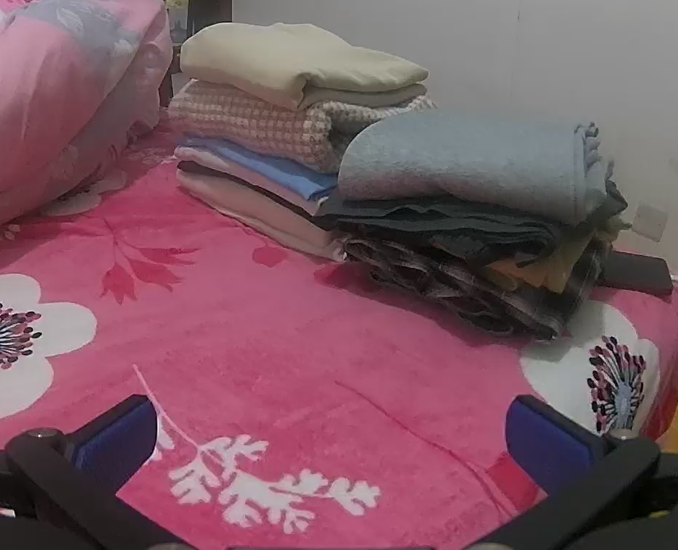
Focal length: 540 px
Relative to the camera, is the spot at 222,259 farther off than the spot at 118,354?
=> yes
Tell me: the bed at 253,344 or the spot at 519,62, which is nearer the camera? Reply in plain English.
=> The bed at 253,344 is the nearer one.
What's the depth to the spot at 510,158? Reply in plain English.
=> About 16.6in from the camera.
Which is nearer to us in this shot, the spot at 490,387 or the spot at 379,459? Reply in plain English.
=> That would be the spot at 379,459.
